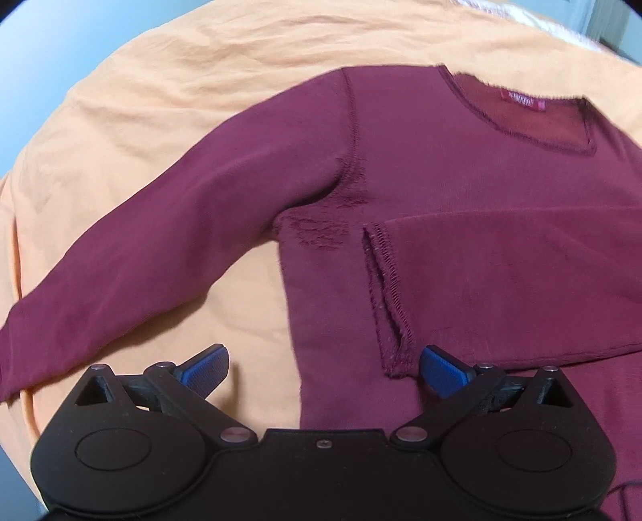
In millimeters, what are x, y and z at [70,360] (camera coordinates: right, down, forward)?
(-207, 64, 175)

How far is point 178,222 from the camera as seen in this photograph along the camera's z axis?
0.637ft

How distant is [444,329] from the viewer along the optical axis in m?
0.162

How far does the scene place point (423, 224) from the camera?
0.591ft

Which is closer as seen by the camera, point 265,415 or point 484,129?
point 265,415

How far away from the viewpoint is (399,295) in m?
0.169

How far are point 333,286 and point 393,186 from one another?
0.081 m

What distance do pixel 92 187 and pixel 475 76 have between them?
428mm

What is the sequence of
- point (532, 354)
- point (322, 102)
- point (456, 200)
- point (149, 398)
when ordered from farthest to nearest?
1. point (322, 102)
2. point (456, 200)
3. point (532, 354)
4. point (149, 398)

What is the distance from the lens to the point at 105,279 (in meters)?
0.192

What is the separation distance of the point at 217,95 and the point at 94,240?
0.637 ft

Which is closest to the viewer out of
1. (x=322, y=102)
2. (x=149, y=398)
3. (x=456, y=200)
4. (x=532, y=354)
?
(x=149, y=398)

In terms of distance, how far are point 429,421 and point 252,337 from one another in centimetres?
13.5

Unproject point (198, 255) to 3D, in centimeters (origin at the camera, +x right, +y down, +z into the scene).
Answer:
(-8.6, -1.7, 19.1)

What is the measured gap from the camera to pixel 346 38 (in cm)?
27.4

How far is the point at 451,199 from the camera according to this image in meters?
0.188

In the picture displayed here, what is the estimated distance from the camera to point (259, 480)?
0.158ft

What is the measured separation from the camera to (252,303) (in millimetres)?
188

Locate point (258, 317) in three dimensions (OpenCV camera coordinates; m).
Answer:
(-0.042, 0.023, 0.185)

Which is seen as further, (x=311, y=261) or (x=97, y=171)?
(x=97, y=171)

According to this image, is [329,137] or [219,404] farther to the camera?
[329,137]

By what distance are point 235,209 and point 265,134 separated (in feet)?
0.231

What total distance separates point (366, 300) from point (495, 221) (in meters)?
0.103
